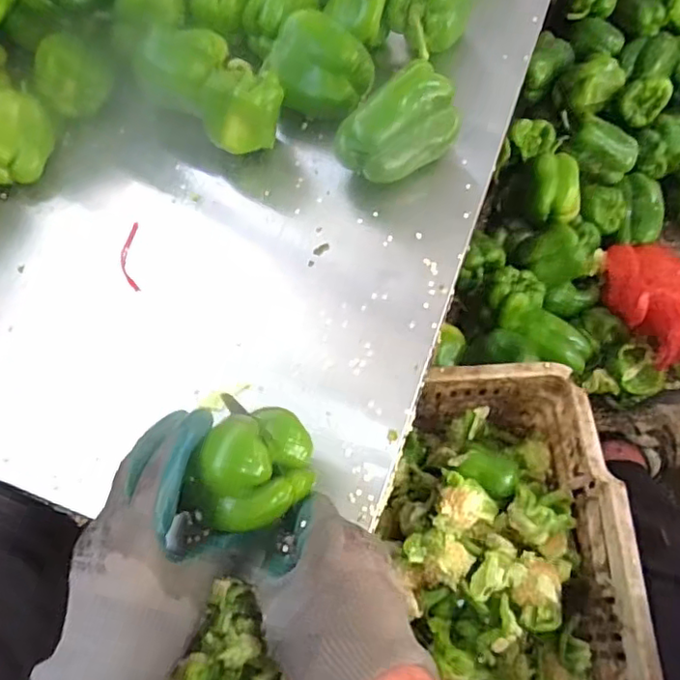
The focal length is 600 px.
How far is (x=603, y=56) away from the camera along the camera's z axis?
39.35 inches

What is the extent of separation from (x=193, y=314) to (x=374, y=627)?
12.58 inches

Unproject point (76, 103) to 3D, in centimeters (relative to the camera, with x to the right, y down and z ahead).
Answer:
(-27.5, -24.7, 63.1)

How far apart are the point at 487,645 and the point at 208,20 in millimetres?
687

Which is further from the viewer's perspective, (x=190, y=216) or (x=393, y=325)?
(x=190, y=216)

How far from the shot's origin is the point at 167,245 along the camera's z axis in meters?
0.585

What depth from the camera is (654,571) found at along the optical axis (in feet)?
1.825

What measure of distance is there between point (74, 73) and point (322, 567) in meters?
0.552

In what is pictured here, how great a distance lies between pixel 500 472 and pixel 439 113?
363mm

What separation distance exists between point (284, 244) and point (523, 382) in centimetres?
28.8

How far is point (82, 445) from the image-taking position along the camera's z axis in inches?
19.44

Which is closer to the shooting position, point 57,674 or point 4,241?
point 57,674

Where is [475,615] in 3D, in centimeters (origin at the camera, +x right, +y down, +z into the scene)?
(12.8, 26.1, 57.1)

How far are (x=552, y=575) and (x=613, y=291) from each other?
1.493ft

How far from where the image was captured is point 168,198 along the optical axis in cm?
60.7

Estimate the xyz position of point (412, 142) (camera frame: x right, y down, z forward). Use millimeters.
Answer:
(67, -183, 559)

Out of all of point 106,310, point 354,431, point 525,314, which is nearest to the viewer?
point 354,431

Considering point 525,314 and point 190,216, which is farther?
point 525,314

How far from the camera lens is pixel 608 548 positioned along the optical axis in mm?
577

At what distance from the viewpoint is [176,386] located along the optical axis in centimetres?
51.5

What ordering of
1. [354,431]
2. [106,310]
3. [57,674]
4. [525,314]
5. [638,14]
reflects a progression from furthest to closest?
[638,14] → [525,314] → [106,310] → [354,431] → [57,674]

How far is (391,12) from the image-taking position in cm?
64.2

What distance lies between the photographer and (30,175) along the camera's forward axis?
616 mm
